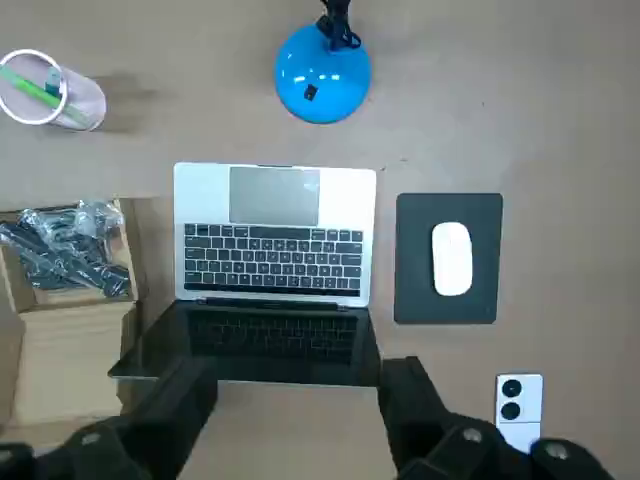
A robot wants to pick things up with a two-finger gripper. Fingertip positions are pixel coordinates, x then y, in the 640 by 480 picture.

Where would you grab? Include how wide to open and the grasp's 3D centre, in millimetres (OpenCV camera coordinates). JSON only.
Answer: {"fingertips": [[424, 259], [473, 256]], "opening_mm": 75, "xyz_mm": [195, 22, 596]}

